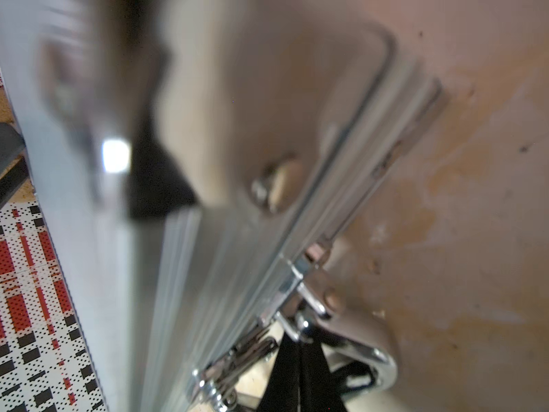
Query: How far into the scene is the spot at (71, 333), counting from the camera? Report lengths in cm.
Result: I'd say 54.8 cm.
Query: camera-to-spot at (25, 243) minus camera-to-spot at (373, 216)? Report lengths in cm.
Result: 48.3 cm, approximately.
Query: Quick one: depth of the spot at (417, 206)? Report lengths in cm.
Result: That's 5.9 cm.
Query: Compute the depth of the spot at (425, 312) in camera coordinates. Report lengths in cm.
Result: Estimated at 6.2 cm.
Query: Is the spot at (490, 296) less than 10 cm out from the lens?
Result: Yep
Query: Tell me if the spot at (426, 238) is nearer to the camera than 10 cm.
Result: Yep
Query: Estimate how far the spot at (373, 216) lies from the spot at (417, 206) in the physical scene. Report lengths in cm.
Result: Somewhere around 1.2 cm.
